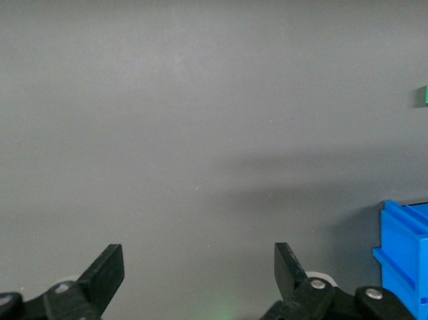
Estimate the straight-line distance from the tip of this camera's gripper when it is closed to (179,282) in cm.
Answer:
52.7

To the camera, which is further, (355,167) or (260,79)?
(355,167)

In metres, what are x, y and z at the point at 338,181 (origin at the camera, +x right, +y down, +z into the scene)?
(0.264, 0.041, 0.556)

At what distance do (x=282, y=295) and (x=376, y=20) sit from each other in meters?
0.548

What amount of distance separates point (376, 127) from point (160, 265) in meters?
0.569

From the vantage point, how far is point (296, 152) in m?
0.543

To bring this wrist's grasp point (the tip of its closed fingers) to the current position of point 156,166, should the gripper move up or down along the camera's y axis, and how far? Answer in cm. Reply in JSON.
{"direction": "up", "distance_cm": 5.3}

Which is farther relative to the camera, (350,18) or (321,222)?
(321,222)

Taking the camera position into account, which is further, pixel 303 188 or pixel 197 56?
pixel 303 188

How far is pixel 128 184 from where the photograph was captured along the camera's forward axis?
573 millimetres

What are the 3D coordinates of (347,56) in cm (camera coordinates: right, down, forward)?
(25.3, -20.6, 49.5)

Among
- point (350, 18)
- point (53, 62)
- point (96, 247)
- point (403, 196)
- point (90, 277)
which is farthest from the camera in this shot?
point (96, 247)

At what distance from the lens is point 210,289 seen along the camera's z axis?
0.633 meters

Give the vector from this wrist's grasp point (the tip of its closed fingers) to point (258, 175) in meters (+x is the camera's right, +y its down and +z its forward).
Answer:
(0.101, -0.035, 0.394)

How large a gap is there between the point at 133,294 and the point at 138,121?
0.431 metres

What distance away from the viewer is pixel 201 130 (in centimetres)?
53.9

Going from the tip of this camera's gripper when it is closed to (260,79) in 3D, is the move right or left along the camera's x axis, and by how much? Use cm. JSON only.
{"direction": "right", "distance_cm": 9.8}

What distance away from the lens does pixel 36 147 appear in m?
0.560

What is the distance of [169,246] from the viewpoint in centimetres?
60.7

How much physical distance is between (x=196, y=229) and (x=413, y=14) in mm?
601

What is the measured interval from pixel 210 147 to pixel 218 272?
305 millimetres

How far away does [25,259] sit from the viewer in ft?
2.068

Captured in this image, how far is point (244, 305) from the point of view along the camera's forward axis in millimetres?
641

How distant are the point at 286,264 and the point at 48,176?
1.998ft

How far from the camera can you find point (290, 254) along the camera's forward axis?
0.133m

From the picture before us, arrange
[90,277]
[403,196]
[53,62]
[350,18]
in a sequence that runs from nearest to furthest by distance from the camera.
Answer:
[90,277] < [350,18] < [53,62] < [403,196]

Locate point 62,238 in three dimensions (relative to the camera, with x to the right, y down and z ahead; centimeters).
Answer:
(-36.8, 18.0, 61.3)
